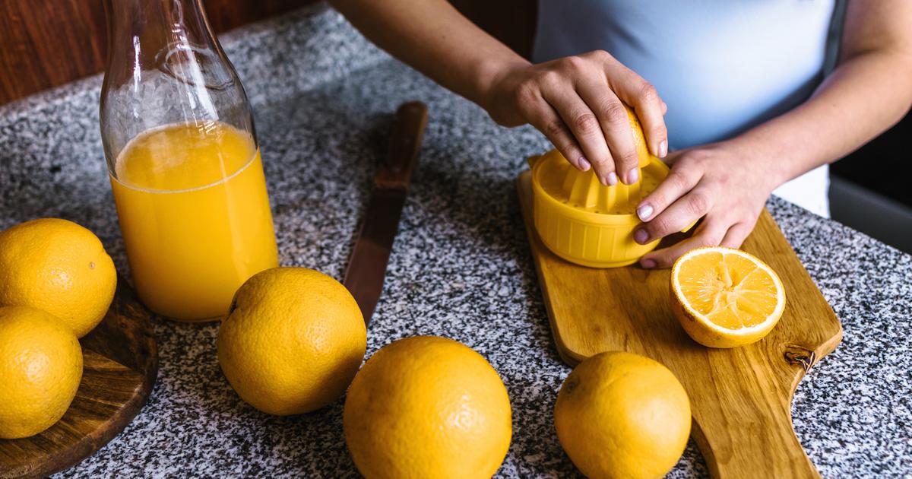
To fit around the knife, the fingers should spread 27 mm.
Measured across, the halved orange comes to 76 mm.
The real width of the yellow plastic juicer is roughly 112 mm.
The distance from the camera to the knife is 799 mm.
